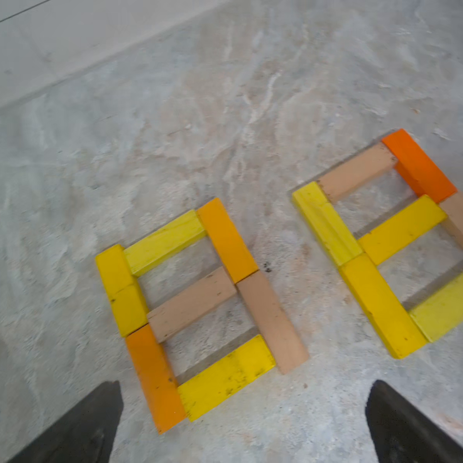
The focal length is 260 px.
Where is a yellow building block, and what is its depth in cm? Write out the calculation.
Pixel: (417, 219)
Opposite edges: (367, 253), (436, 205)
Size in the image = √((436 − 367)² + (253 − 205)²) = 84 px
Actual size ≈ 8.9 cm
Depth = focal length × actual size / size in the image = 260 × 8.9 / 84 = 27.5 cm
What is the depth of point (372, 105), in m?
0.324
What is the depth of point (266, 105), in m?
0.338
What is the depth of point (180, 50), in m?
0.382
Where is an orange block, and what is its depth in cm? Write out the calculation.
Pixel: (154, 373)
Opposite edges: (140, 383), (172, 372)
Size in the image = √((172 − 140)² + (383 − 372)²) = 34 px
Actual size ≈ 3.1 cm
Depth = focal length × actual size / size in the image = 260 × 3.1 / 34 = 23.7 cm
